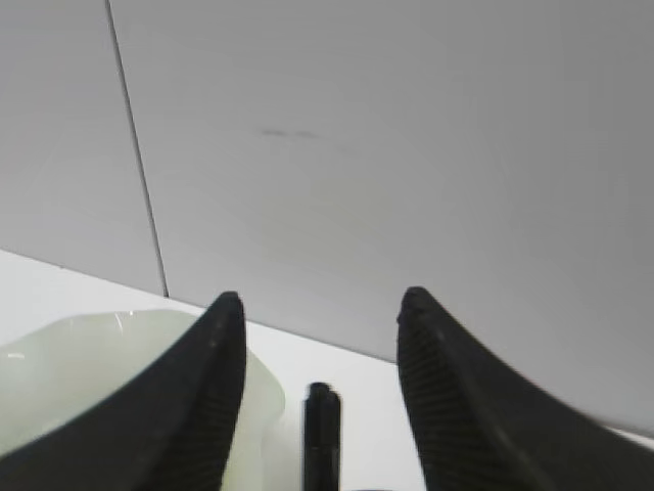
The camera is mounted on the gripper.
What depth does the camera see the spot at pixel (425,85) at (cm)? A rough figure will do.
31
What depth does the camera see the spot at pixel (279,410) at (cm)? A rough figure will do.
35
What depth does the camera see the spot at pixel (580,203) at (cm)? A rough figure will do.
31
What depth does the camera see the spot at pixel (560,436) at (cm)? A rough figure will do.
7
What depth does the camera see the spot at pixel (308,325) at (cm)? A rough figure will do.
45
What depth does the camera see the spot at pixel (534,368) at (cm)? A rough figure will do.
37
